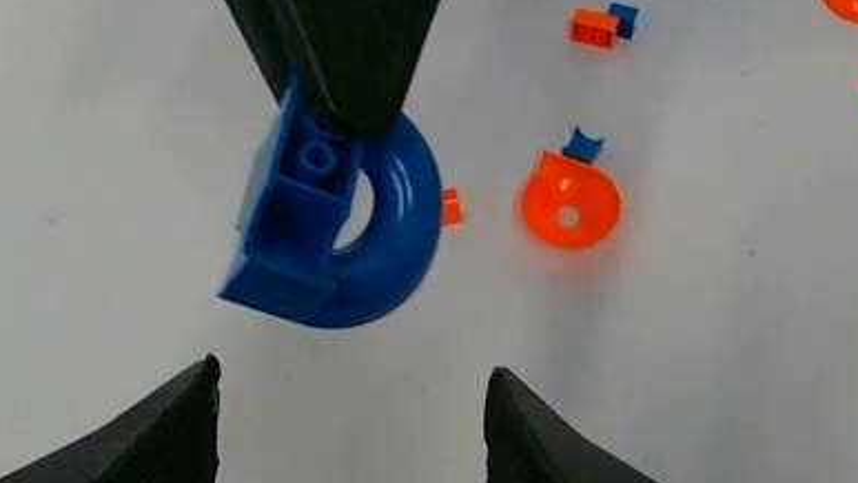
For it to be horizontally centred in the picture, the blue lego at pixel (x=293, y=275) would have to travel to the right.
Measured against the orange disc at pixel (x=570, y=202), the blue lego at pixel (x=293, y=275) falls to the left in the image.
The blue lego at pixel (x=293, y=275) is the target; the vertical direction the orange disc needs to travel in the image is down.
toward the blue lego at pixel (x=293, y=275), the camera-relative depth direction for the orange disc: closer
